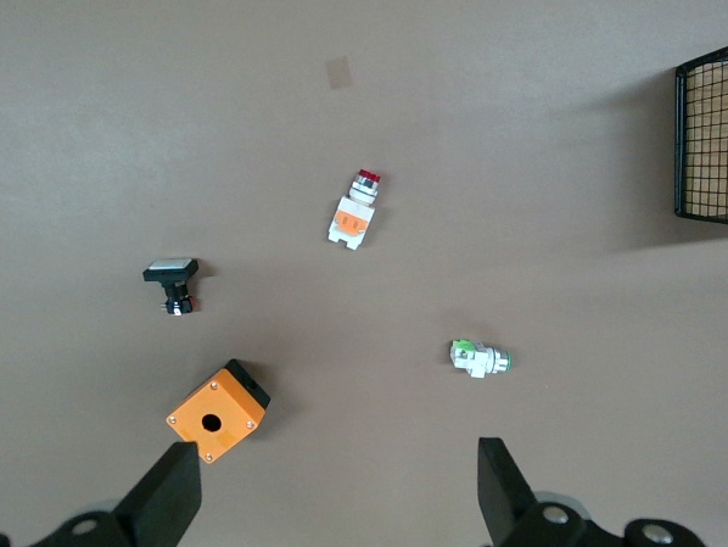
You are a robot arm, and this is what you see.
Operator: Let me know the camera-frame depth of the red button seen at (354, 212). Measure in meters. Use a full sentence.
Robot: In this image, the depth of the red button seen at (354, 212) is roughly 0.493 m.
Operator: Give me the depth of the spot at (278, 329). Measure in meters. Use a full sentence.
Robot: The spot at (278, 329) has a depth from the camera of 0.553 m.
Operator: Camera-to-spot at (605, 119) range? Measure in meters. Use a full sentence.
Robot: The spot at (605, 119) appears at a camera distance of 0.486 m.
